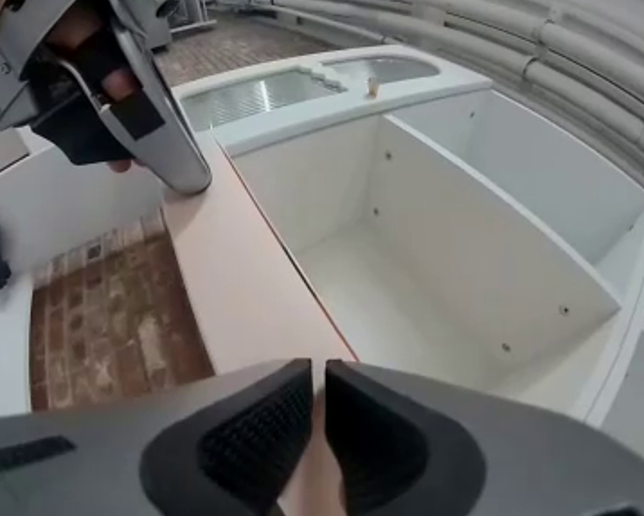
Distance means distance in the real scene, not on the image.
What's the straight distance from the spot at pixel 385,78 over to the spot at pixel 483,249?
=> The spot at pixel 385,78 and the spot at pixel 483,249 are 36.3 centimeters apart.
Is the spot at pixel 385,78 nearer than 20 centimeters to the camera or not?
=> No.
Estimate how far from the lens the spot at pixel 292,24 is.
=> Relative to the camera, the spot at pixel 292,24 sits at a depth of 198.6 centimeters.
What's the distance from my viewpoint to the spot at pixel 483,249?
=> The z-distance from the camera to the spot at pixel 483,249 is 32.2 centimeters.
The spot at pixel 330,126 vs the spot at pixel 191,20, which is nearer the lens?
=> The nearer to the camera, of the spot at pixel 330,126 and the spot at pixel 191,20, is the spot at pixel 330,126.
